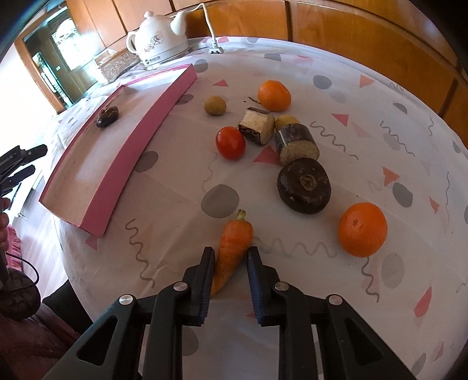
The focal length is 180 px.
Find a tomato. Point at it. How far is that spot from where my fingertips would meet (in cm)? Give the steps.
Where the fingertips would meet: at (231, 254), depth ≈ 12.9 cm
Tomato: at (230, 140), depth ≈ 14.9 cm
Ahead = object depth − fingertip depth = 14.9 − 12.9 = 2.0 cm
Right of the fingertips ≈ -0.1 cm
Down from the fingertips ≈ -9.2 cm
Distance = √(ahead² + right² + down²) = √(2.0² + (-0.1)² + (-9.2)²) = 9.4 cm
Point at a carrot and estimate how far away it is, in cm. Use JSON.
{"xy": [237, 232], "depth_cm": 11.3}
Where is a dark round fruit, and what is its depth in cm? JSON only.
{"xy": [303, 184], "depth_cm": 12.3}
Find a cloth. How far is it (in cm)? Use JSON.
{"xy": [158, 211], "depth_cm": 15.0}
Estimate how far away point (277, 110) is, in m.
0.186
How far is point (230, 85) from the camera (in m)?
0.230
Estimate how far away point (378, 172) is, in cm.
13.6
